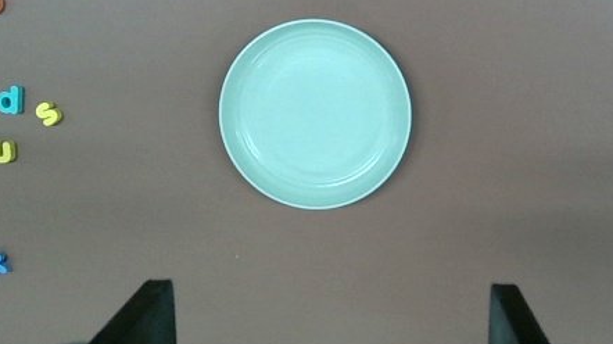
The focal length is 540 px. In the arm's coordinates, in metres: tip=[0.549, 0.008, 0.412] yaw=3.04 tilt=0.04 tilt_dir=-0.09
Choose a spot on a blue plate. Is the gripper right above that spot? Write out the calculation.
Blue plate: at (315, 108)
Going straight down, the gripper lands at: (373, 112)
Gap right in the image ≈ -0.062 m
Gap up in the image ≈ 0.003 m
Image right, in the arm's axes = (cos(yaw), sin(yaw)) = (cos(3.04), sin(3.04)) = (-0.995, 0.101)
Image up, in the arm's axes = (-sin(yaw), cos(yaw)) = (-0.101, -0.995)
Move = gap right · image right + gap up · image up = -0.062 · (-0.995, 0.101) + 0.003 · (-0.101, -0.995) = (0.061, -0.009) m
New position = tip + move = (0.549, 0.008) + (0.061, -0.009) = (0.610, -0.001) m
Distance to move = √(0.061² + (-0.009)²) = 0.062 m
Lined up (within 0.02 m)? 0.062 ≥ 0.02, so no
